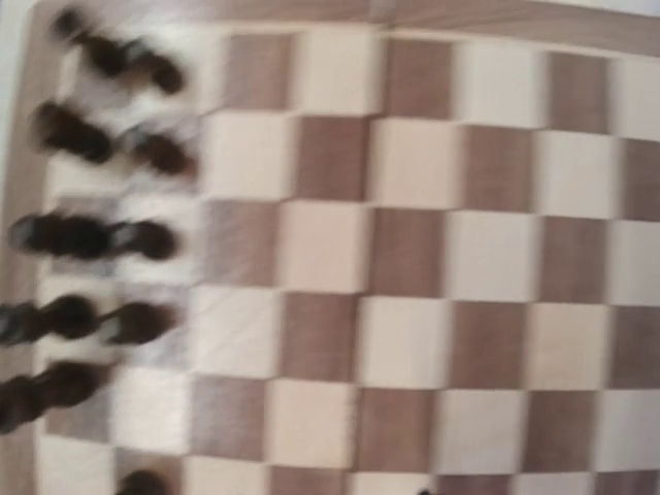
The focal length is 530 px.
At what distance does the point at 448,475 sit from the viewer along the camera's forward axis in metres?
0.174

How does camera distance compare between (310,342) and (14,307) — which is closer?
(14,307)

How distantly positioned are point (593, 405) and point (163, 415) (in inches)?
6.09

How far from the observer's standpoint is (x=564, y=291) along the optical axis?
0.175 m

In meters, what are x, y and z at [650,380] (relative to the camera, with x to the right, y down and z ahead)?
(0.119, 0.048, 0.172)

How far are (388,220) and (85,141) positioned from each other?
106mm

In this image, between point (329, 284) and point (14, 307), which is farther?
point (329, 284)

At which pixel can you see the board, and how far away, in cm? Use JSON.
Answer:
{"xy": [413, 258], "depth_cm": 17.7}

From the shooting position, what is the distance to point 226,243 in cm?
18.1

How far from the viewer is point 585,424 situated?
17.2 centimetres

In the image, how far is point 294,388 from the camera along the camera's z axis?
0.178 m

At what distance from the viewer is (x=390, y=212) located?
0.178 metres

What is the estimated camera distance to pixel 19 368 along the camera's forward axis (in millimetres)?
185

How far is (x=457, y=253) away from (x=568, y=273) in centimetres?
4.1

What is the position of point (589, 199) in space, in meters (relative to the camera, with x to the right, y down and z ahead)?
(0.094, -0.017, 0.175)

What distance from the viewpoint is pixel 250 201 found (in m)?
0.181

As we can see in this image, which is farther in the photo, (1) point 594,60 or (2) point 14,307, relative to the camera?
(1) point 594,60

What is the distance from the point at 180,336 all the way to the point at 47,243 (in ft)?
0.184
